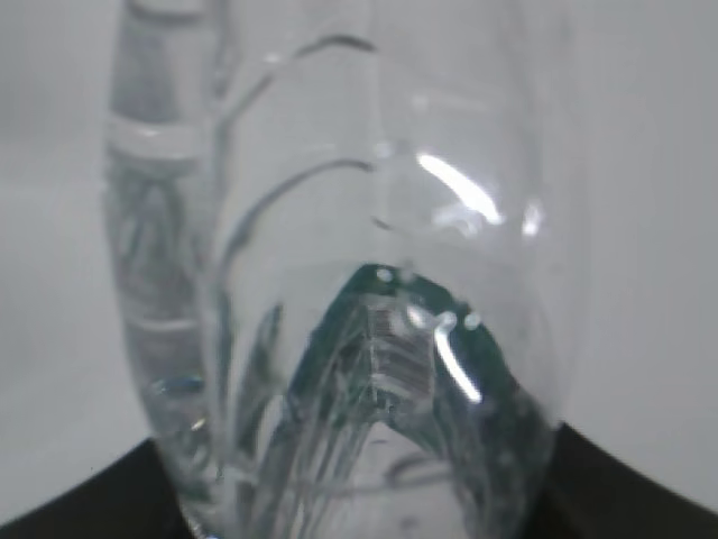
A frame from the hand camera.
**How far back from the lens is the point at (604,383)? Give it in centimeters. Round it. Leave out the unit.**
35

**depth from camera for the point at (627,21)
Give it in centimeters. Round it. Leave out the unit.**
37

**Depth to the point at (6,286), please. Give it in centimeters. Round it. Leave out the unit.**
17

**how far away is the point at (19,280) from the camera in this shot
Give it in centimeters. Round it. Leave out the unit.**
18

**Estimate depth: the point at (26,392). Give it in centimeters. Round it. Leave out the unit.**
19

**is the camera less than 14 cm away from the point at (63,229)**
No

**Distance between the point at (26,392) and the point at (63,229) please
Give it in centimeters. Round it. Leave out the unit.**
6

